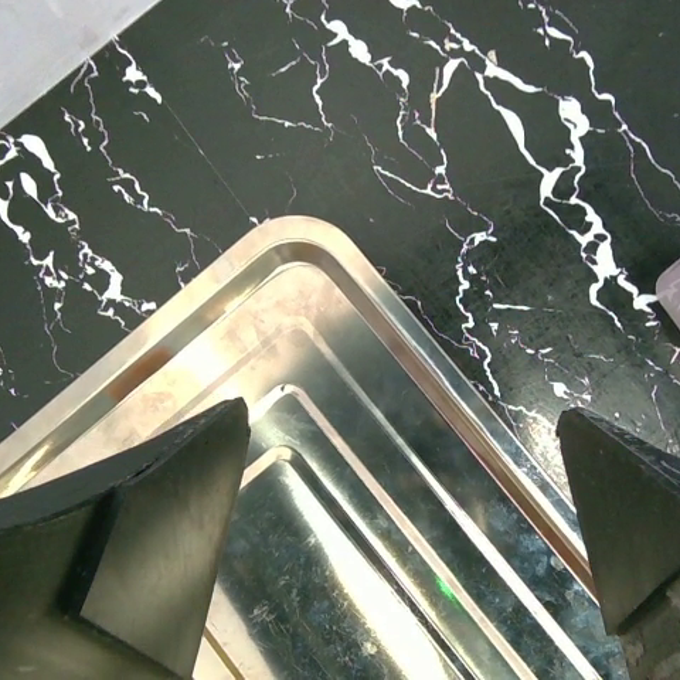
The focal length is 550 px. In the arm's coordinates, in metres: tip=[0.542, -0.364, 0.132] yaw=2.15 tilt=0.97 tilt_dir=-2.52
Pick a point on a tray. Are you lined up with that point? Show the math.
Tray: pixel (403, 544)
Spot straight below the gripper: (422, 411)
Offset right in the image ≈ -0.008 m
Offset up in the image ≈ -0.062 m
Image right, in the arm's axes = (cos(yaw), sin(yaw)) = (cos(2.15), sin(2.15)) = (-0.547, 0.837)
Image up, in the arm's axes = (-sin(yaw), cos(yaw)) = (-0.837, -0.547)
Move = offset right × image right + offset up × image up = -0.008 × (-0.547, 0.837) + (-0.062) × (-0.837, -0.547) = (0.056, 0.027) m
Target = tip + move = (0.542, -0.364) + (0.056, 0.027) = (0.598, -0.337) m
Distance to move = √(0.056² + 0.027²) = 0.062 m
Lined up (within 0.02 m)? 0.062 ≥ 0.02, so no
